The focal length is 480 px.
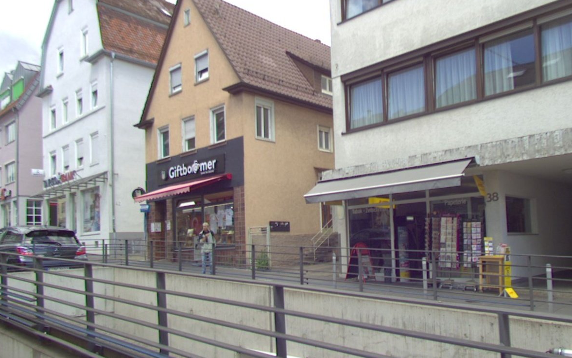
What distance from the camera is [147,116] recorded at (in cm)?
2376

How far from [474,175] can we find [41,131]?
3487 cm

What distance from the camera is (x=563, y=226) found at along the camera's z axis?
47.5 ft

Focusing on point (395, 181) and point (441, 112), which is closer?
point (395, 181)

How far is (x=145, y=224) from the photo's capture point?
23.0 metres

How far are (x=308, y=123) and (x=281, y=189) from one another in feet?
11.3

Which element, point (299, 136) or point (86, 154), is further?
point (86, 154)

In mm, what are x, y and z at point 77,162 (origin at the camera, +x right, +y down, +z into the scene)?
(-12152, -893, 29327)

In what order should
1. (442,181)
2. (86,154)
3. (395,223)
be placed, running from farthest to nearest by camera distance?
(86,154)
(395,223)
(442,181)

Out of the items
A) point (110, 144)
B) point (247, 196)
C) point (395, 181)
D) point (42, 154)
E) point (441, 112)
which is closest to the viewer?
point (395, 181)

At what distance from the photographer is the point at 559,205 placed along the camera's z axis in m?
14.4

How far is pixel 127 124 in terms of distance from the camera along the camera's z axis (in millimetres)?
27376

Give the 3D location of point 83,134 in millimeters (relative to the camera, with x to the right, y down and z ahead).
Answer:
(-11482, -2388, 28677)

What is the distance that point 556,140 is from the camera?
964 cm

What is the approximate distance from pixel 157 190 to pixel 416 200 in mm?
12475

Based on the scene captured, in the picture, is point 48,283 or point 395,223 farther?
point 395,223

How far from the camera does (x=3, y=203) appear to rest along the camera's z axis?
39.0m

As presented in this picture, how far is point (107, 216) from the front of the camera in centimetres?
2600

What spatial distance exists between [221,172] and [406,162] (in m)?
8.89

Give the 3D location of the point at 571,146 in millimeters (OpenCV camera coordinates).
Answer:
(5710, -643, 9416)

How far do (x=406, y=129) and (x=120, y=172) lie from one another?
18.1m

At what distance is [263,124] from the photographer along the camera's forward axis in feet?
63.7

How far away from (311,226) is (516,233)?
9.69 metres
